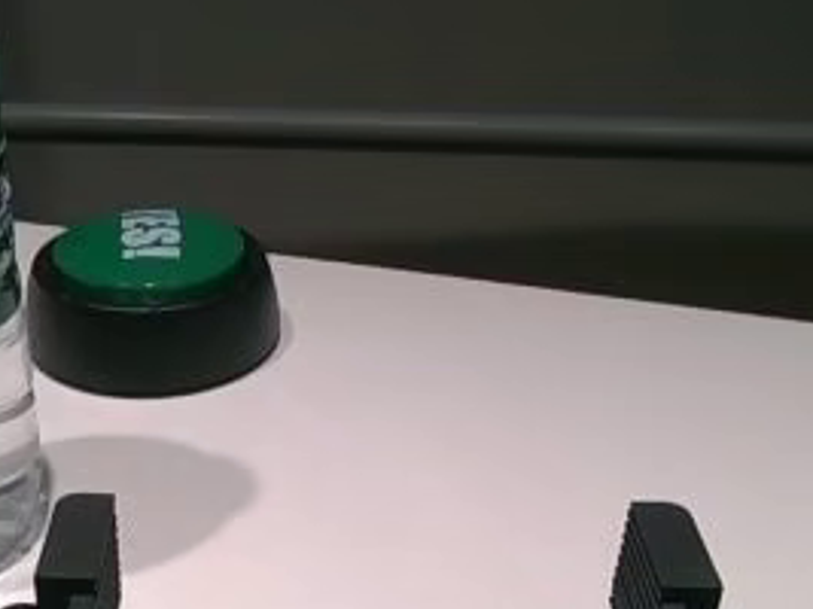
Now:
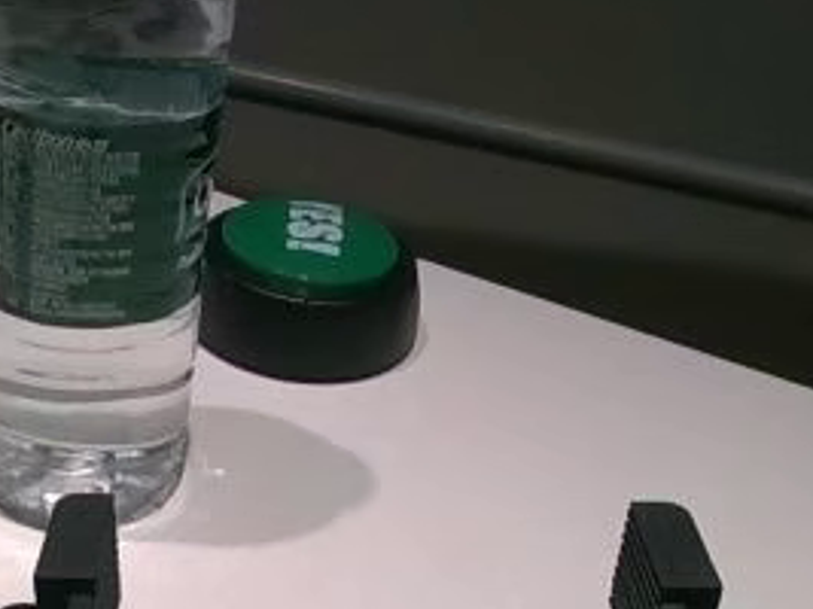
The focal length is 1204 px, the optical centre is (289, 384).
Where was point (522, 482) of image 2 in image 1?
[412, 453]
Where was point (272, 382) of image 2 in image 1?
[129, 401]
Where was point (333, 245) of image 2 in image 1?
[172, 247]
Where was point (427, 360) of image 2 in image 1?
[297, 351]
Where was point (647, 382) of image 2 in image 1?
[524, 332]
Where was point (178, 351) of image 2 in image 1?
[8, 374]
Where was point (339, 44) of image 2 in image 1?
[168, 78]
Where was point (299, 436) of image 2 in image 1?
[170, 452]
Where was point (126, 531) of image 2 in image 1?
out of view
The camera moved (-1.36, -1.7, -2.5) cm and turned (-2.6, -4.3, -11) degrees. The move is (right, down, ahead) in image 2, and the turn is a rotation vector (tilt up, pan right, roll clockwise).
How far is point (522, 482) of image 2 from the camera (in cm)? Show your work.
In image 1: (412, 453)
Lens distortion: small
Without the rotation = (412, 453) rotated by (2.6, 4.3, 11) degrees = (493, 430)
Disparity in y = 430 - 482 = -52 px
Pixels from centre = 430 - 384 = 46 px
Depth = (focal length · move down - pixels from centre · move ahead) / disparity = (1204 · (-1.7) - 46 · (-2.5)) / (-52) = (-2046.8 - (-115)) / (-52) = -1931.8 / (-52) = 37.1 cm
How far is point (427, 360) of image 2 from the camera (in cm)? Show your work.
In image 1: (297, 351)
Lens distortion: small
Without the rotation = (297, 351) rotated by (2.6, 4.3, 11) degrees = (399, 307)
Disparity in y = 307 - 360 = -53 px
Pixels from centre = 307 - 384 = -77 px
Depth = (focal length · move down - pixels from centre · move ahead) / disparity = (1204 · (-1.7) - (-77) · (-2.5)) / (-53) = (-2046.8 - 192.5) / (-53) = -2239.3 / (-53) = 42.3 cm
